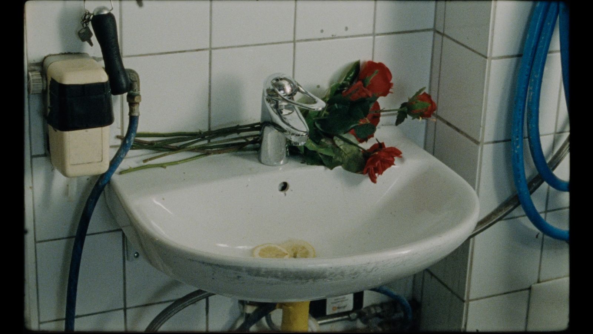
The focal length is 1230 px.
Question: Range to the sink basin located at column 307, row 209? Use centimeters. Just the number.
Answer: 204.3

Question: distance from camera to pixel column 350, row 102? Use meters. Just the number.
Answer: 2.031

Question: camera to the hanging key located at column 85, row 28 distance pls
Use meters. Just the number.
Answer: 1.880

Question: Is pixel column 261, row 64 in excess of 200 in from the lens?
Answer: No.

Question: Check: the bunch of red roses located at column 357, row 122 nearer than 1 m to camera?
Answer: No.

